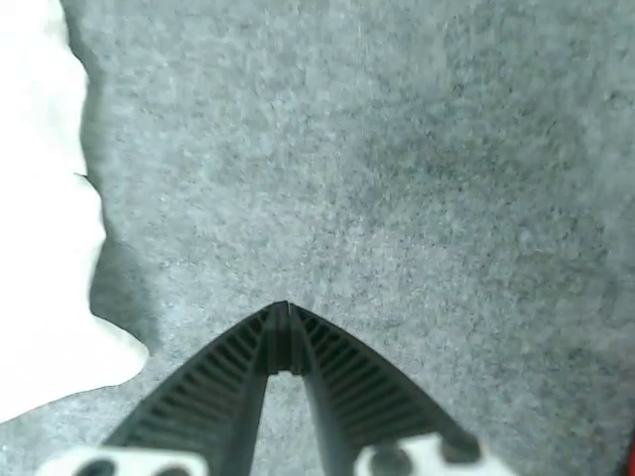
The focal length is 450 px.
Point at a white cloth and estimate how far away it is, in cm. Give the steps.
Position in the image: (41, 218)
Edge pixels: (74, 55), (74, 393)
Size in pixels = 393 − 55 = 338 px
True size ≈ 16.4 cm
Depth = focal length × true size ÷ size in pixels = 450 × 16.4 ÷ 338 = 21.8 cm
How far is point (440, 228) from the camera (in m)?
0.22
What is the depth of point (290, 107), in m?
0.21
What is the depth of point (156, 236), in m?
0.23
